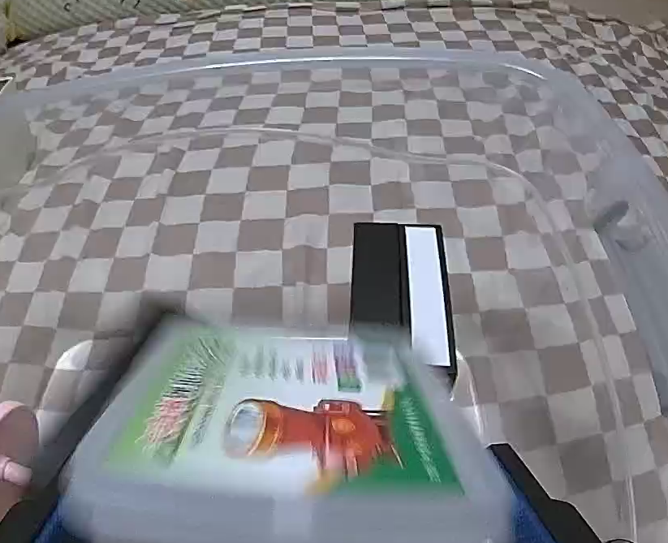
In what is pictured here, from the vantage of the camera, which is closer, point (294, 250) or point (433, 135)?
point (294, 250)

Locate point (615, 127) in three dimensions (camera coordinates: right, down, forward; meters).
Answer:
(0.118, -0.062, 0.180)

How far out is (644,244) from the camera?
15.0 centimetres

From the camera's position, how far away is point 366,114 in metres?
0.54

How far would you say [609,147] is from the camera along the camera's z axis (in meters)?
0.17

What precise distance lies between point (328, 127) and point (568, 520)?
49.5 cm

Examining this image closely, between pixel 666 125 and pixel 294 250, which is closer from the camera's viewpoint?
pixel 294 250

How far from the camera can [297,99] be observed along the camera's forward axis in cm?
57.3

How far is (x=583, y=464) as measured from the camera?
0.28m

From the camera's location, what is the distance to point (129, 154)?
51.8 centimetres

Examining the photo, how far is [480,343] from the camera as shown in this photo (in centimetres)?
35.1

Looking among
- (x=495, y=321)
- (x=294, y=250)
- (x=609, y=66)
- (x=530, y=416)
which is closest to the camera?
(x=530, y=416)

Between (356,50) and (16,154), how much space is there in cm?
46.3

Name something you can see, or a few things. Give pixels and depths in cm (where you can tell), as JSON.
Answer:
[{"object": "green label", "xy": [291, 486]}, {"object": "black-and-white box", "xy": [405, 291], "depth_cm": 23.6}]

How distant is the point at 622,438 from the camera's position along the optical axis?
0.29 m

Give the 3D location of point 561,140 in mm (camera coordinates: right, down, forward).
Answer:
(101, -59, 202)

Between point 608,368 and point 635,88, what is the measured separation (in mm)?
497

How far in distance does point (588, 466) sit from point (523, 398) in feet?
0.22
